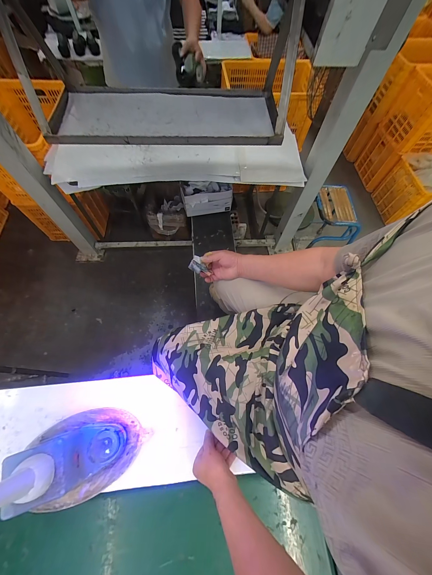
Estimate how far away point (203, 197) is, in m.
1.290
